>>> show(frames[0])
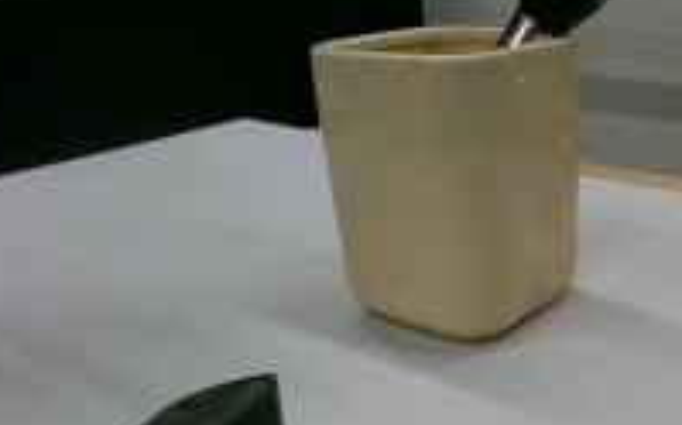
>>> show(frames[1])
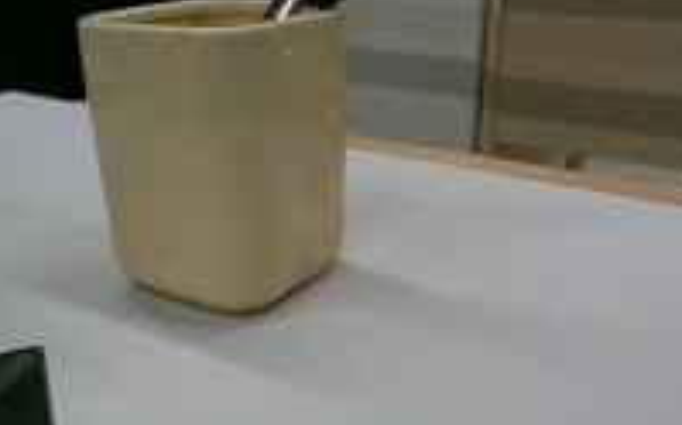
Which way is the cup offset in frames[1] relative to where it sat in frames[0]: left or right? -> left
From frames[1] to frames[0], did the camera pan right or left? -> left
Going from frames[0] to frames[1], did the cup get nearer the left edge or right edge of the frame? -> left edge
